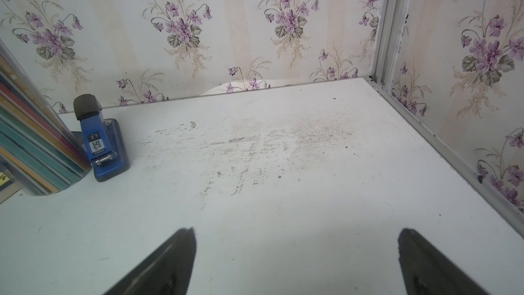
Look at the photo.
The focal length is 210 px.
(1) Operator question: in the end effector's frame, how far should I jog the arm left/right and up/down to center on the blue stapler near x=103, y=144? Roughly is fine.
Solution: 25 centimeters left / 6 centimeters down
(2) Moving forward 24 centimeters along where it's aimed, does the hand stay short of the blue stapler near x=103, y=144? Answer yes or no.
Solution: no
